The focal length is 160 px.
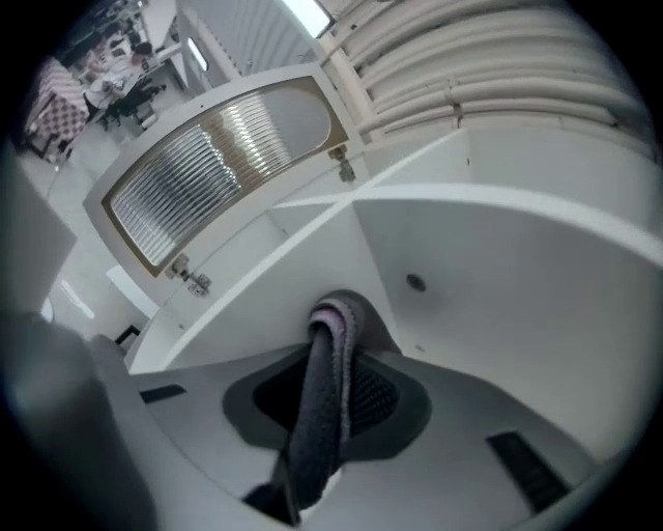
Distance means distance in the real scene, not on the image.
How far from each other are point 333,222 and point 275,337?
0.242 feet

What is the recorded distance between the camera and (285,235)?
326 millimetres

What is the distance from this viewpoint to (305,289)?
0.086 m

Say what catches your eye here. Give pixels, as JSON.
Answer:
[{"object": "cloth", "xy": [323, 389]}]

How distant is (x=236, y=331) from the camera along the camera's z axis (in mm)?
70

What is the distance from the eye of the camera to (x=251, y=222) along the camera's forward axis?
0.299 metres

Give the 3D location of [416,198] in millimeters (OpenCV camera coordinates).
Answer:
(32, -26, 55)

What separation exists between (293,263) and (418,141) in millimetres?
389

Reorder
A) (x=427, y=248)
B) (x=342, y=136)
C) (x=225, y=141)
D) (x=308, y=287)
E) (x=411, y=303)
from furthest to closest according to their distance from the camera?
(x=342, y=136) → (x=225, y=141) → (x=411, y=303) → (x=308, y=287) → (x=427, y=248)

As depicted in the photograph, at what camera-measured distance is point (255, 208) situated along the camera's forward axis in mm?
296

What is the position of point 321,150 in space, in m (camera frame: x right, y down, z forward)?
(-0.032, -0.282, 0.334)

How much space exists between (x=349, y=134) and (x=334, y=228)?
439mm

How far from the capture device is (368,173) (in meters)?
0.423

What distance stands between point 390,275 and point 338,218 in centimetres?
5.4

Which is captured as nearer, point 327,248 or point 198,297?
point 327,248

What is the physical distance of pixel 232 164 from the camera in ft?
0.809

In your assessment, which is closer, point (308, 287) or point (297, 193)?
point (308, 287)

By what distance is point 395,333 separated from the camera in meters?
0.167
